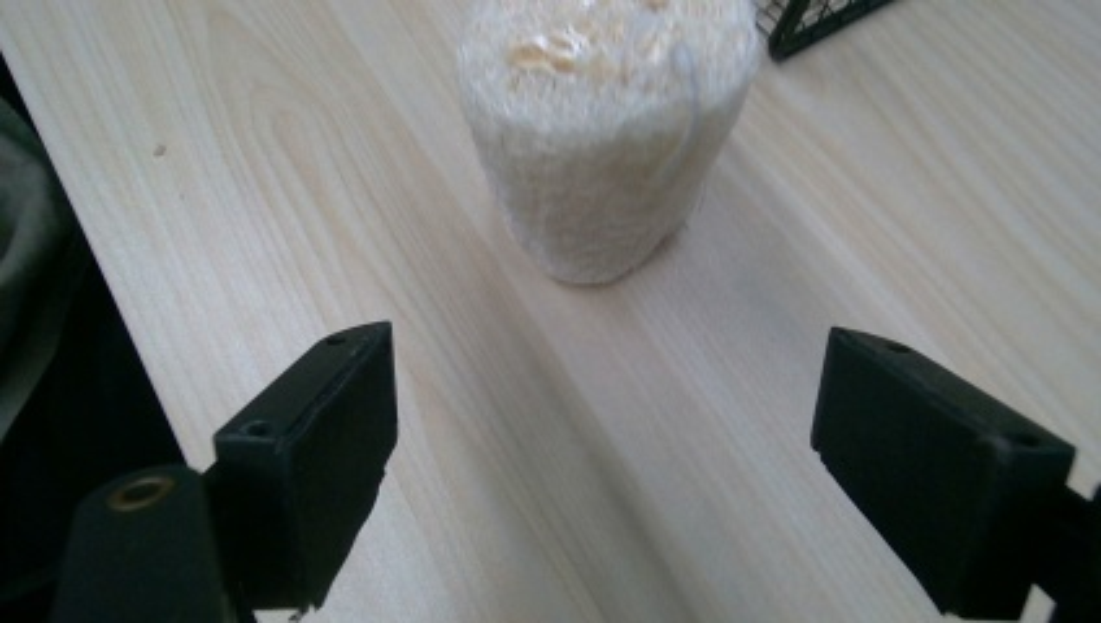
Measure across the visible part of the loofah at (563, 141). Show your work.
Physical size ≈ 5.1 cm
Endpoints: (476, 141), (723, 141)
Size in pixels = 723 − 476 = 247 px
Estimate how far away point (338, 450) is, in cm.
7.6
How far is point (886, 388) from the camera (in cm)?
8.0
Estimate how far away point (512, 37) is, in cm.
10.6
